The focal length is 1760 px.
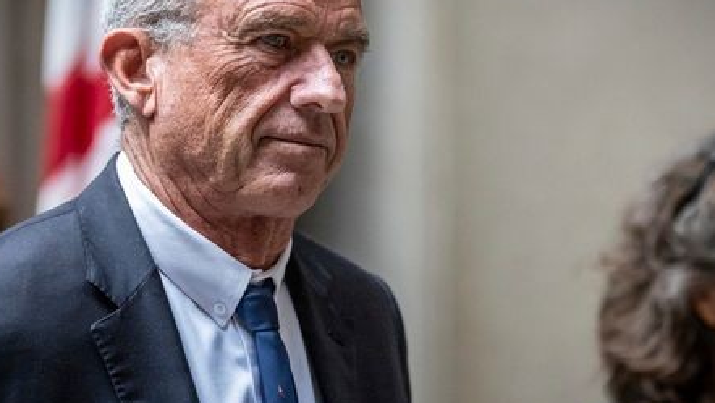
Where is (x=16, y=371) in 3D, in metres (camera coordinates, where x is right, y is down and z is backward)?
(-0.46, 0.23, -2.39)

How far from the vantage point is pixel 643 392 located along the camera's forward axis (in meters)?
3.80

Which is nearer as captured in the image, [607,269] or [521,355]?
[607,269]

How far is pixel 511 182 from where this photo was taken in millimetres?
5648

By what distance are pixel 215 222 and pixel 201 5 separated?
1.07ft

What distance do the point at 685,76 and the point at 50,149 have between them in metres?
2.00

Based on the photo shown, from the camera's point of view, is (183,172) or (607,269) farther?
(607,269)

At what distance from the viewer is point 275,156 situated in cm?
255

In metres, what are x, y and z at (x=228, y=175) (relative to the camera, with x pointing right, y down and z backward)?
(-0.19, -0.04, -2.54)

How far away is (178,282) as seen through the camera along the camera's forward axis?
2.61m

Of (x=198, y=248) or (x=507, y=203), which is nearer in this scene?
(x=198, y=248)

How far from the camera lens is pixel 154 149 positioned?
2625mm

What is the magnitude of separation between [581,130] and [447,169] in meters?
0.44

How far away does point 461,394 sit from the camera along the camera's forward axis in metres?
5.69

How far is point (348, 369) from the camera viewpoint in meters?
2.80

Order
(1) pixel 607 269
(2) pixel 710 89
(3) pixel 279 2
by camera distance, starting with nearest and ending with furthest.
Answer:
(3) pixel 279 2
(1) pixel 607 269
(2) pixel 710 89

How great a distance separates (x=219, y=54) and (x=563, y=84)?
3.19 m

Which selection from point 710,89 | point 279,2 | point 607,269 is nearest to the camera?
point 279,2

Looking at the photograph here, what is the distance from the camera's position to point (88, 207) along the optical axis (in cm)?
263

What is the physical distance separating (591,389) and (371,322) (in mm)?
2817

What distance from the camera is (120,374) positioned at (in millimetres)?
2459

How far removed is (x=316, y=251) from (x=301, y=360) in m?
0.29

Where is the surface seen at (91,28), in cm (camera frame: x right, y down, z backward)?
(-78, -50, -511)
